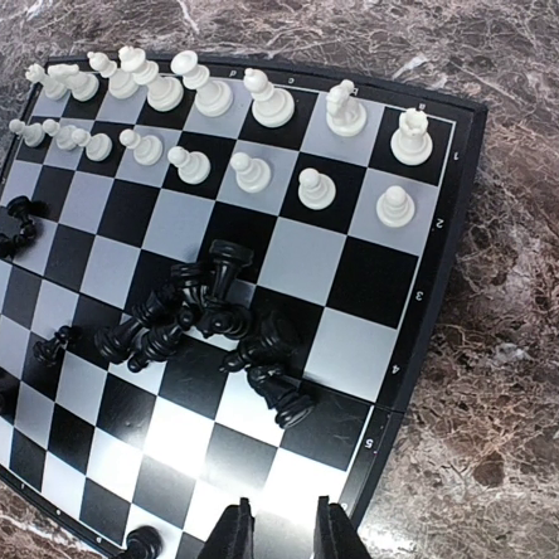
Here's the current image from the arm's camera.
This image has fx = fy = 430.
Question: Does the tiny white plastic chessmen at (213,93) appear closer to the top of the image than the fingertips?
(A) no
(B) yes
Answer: B

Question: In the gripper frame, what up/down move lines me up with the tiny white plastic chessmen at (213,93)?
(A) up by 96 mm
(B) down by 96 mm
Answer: A

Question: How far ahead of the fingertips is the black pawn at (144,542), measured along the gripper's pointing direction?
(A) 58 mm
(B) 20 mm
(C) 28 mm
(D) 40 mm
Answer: A

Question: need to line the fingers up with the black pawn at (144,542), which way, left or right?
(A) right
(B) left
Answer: B

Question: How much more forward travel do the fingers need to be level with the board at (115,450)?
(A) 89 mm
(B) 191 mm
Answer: A

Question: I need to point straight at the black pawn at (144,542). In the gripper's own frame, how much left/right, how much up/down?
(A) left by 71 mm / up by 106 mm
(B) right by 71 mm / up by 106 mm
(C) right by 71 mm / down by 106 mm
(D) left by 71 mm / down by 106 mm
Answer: D

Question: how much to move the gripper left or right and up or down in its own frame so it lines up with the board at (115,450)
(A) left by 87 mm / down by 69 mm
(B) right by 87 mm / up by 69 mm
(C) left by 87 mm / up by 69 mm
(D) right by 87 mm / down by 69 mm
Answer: A

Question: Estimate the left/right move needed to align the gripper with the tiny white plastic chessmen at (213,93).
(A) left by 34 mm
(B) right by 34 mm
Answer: A

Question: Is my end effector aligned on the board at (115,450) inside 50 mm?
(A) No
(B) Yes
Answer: A

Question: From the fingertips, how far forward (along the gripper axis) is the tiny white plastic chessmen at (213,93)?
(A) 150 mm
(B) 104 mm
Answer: A

